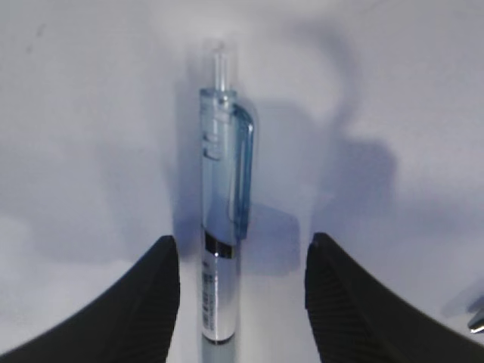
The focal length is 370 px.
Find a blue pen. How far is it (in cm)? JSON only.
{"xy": [228, 125], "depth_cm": 10.8}
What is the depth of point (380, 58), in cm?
10.6
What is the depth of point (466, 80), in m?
0.107
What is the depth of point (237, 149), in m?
0.111
